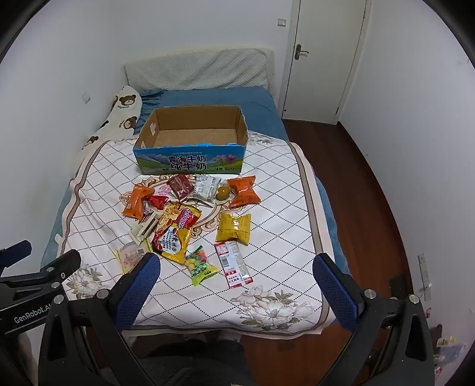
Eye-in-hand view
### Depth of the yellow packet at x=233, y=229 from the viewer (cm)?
~47 centimetres

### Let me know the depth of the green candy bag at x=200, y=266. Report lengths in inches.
~17 inches

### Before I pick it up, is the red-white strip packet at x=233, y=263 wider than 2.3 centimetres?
Yes

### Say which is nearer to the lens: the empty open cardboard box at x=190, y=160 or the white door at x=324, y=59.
The empty open cardboard box

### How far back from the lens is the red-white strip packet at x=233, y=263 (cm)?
~44 centimetres

